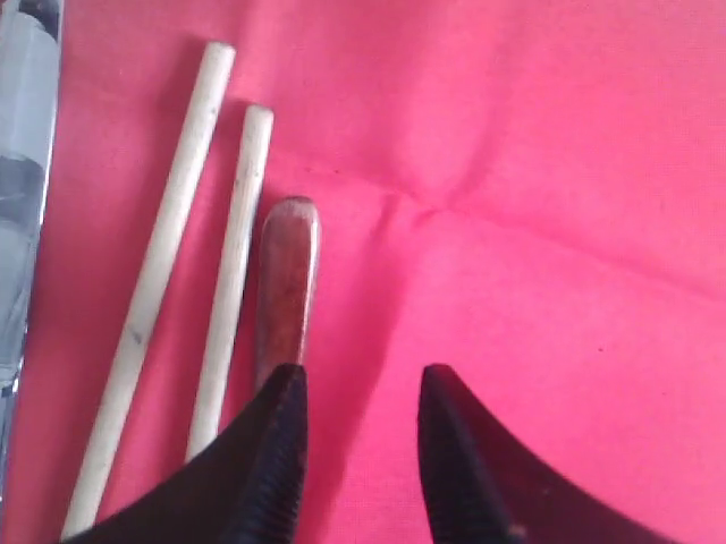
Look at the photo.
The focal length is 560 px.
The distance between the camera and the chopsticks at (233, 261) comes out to 144 mm.
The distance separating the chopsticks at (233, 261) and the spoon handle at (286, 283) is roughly 15 mm.
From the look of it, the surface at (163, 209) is 140 mm from the camera.
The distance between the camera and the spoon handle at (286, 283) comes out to 144 mm.
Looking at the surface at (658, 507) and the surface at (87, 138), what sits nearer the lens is the surface at (87, 138).
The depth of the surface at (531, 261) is 161 mm.
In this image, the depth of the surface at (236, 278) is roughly 145 mm.
